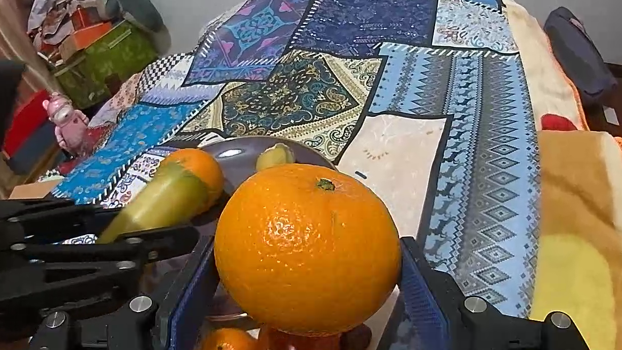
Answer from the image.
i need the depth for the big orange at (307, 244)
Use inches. ~3.6 in
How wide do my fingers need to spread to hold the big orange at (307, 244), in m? ~0.064 m
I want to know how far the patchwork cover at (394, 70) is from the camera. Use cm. ~36.5 cm
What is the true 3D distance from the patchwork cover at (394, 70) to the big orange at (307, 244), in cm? ~32.7 cm
